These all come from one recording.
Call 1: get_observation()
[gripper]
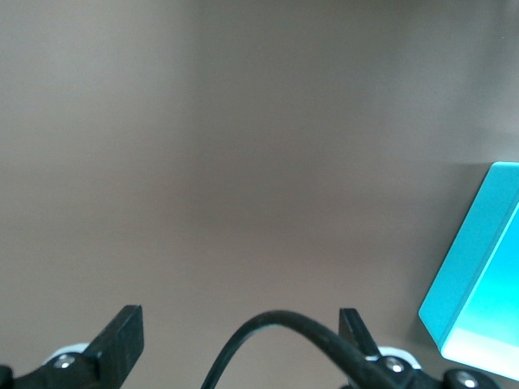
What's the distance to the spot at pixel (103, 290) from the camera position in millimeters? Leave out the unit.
575
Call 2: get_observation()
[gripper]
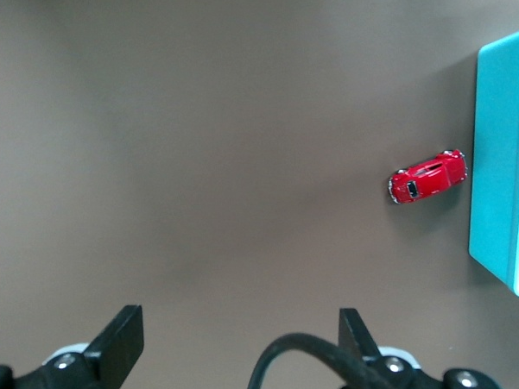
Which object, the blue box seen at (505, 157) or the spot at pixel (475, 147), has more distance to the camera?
spot at pixel (475, 147)
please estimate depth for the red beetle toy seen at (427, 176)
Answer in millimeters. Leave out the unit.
376
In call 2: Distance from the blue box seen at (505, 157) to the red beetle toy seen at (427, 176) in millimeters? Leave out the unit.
78
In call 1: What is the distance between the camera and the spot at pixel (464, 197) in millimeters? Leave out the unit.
531
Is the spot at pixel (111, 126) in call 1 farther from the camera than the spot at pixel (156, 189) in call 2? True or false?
True.
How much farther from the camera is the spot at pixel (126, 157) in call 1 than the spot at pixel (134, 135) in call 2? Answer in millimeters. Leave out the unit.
126
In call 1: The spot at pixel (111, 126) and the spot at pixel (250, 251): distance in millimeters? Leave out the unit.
294
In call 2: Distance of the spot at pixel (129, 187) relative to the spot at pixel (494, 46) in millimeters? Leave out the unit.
433
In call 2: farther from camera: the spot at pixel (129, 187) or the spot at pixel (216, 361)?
spot at pixel (216, 361)
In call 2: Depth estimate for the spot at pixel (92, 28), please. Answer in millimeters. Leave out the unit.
366
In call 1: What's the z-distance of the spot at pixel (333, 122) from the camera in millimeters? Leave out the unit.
506
